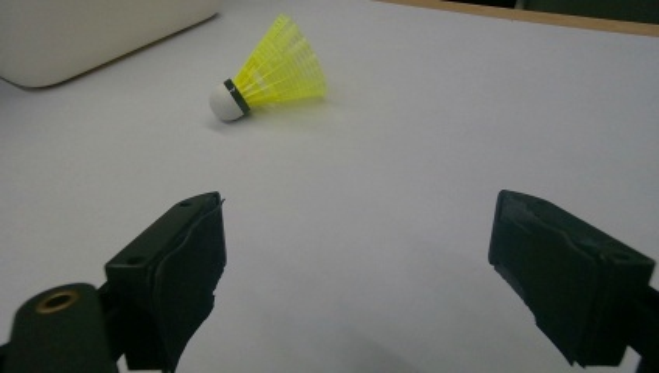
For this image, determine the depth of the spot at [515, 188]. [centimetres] Maybe 18.8 cm.
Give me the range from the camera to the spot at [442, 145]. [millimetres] The depth is 218 mm.
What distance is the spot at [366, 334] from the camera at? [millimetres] Its depth is about 136 mm.
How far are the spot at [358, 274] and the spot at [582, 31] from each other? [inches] About 14.0 in, straight-line.
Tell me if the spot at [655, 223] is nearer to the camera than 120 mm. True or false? false
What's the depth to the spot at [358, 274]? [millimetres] I'd estimate 156 mm.
